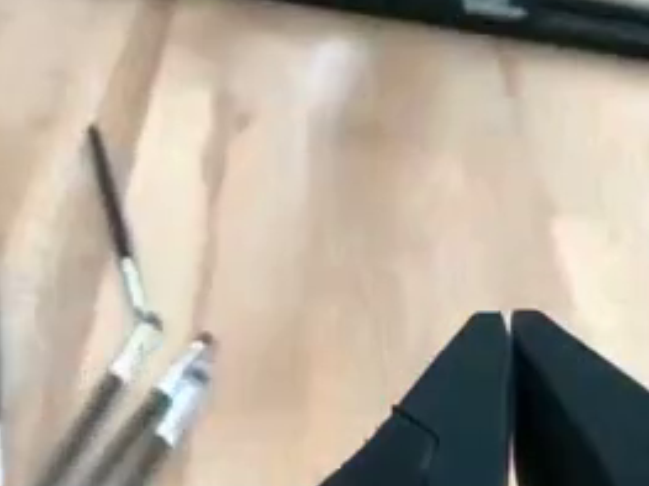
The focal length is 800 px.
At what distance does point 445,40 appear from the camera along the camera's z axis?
586 millimetres

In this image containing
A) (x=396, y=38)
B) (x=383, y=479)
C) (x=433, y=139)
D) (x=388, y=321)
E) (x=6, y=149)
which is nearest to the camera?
(x=383, y=479)

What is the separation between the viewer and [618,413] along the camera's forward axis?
0.235 ft

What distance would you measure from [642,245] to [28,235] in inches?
12.99

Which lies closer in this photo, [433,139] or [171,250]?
[171,250]

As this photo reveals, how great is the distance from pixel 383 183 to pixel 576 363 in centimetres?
37.7

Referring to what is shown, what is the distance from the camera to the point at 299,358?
360 millimetres

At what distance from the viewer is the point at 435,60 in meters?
0.564

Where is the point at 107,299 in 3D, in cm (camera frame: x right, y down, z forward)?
(-9.4, 2.5, 36.9)

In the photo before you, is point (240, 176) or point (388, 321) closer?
point (388, 321)

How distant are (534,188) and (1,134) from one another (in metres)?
0.298

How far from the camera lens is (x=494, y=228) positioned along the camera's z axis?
44.4 centimetres

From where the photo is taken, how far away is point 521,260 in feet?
1.408

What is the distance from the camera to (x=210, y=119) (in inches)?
18.58

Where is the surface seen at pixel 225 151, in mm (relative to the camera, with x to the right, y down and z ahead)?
(-53, -51, 454)

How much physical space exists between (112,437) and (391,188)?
207 mm

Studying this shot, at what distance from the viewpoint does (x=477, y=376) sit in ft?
0.268

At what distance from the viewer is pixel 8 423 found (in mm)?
320

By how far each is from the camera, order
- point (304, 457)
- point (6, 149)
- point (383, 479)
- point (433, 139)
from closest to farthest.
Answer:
1. point (383, 479)
2. point (304, 457)
3. point (6, 149)
4. point (433, 139)

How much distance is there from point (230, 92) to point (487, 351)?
1.398ft

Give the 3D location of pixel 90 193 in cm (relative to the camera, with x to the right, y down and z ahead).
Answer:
(-11.4, -2.5, 41.4)

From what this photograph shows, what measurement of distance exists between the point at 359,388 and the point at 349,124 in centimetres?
19.3

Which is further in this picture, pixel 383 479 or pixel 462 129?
pixel 462 129
